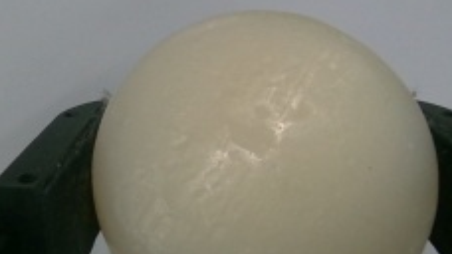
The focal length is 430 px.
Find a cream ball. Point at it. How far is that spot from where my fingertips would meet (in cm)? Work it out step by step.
Where the fingertips would meet: pixel (249, 128), depth ~ 11.2 cm
Cream ball: pixel (266, 167), depth ~ 6.7 cm
Forward = object depth - fingertip depth = 6.7 - 11.2 = -4.5 cm
Right of the fingertips ~ -0.2 cm
Down from the fingertips ~ 0.3 cm
Straight-line distance = sqrt(forward**2 + right**2 + down**2) = sqrt((-4.5)**2 + (-0.2)**2 + 0.3**2) = 4.5 cm
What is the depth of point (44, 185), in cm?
6.6
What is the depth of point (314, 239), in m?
0.064
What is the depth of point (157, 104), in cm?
7.4
